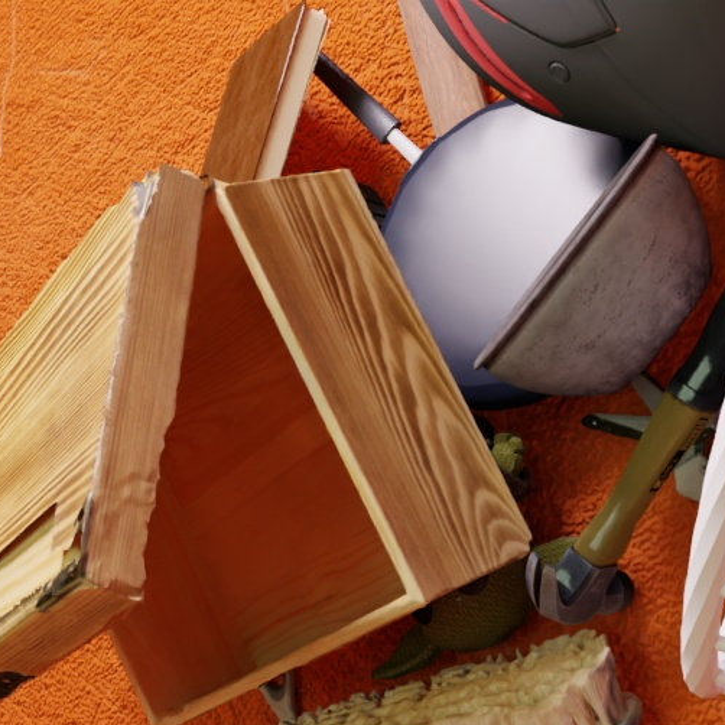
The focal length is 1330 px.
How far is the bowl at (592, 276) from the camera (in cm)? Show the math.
Edges: (673, 157), (499, 380)
True span ≈ 14.3 cm
Apparent span = √((673 − 499)² + (380 − 157)²) = 283 px
Distance from the camera = focal length × true span / apparent span = 1330 × 14.3 / 283 = 67.2 cm
